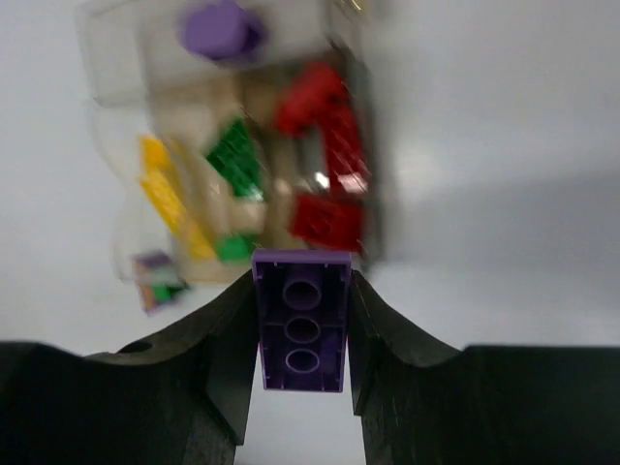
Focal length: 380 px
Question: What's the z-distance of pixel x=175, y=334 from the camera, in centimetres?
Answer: 8.4

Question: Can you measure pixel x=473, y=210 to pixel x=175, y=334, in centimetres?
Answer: 24.2

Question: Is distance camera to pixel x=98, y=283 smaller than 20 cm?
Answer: nope

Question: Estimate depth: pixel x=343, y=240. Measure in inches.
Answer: 10.9

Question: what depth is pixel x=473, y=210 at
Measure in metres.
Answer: 0.275

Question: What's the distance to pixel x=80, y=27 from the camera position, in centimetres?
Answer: 39.5

